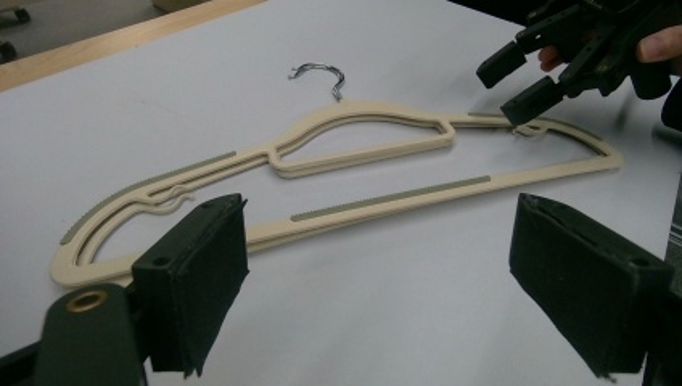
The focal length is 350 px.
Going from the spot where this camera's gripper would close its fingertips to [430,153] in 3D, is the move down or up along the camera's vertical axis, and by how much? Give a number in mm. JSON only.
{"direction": "up", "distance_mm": 40}

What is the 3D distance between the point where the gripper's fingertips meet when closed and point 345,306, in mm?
103

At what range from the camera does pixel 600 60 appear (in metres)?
0.24

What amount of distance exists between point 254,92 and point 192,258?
0.948 ft

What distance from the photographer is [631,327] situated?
0.207 ft

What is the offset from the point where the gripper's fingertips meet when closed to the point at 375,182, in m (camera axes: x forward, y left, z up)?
(0.150, -0.016, 0.015)

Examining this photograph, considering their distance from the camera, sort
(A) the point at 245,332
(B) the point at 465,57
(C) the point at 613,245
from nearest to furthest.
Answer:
(C) the point at 613,245
(A) the point at 245,332
(B) the point at 465,57

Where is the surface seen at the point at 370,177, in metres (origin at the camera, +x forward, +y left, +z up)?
(0.266, -0.022, 0.012)

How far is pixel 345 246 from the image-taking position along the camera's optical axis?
0.23 metres

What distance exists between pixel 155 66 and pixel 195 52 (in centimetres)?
4.5

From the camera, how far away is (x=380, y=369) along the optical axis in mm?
178

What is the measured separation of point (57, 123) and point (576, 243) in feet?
1.19

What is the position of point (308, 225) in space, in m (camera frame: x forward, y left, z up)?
(0.226, 0.022, -0.021)

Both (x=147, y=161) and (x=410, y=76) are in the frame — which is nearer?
(x=147, y=161)

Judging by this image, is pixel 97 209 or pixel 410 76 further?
pixel 410 76

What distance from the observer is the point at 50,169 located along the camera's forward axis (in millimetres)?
252

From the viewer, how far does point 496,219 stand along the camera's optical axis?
24.8 centimetres

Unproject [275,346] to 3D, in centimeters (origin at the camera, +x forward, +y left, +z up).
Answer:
(18.2, 3.4, -8.0)

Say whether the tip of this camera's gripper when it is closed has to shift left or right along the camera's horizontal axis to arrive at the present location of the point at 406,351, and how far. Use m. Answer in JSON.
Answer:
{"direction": "right", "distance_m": 0.025}

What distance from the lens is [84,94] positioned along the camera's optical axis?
313 mm

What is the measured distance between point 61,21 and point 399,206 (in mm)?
2121

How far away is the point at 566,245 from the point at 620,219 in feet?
0.78

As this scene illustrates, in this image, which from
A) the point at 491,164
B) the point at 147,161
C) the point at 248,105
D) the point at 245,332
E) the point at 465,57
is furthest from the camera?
the point at 465,57

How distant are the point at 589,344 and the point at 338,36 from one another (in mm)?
415

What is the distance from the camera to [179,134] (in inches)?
11.26

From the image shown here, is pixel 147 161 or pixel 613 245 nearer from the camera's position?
pixel 613 245

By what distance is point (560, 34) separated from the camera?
283 mm
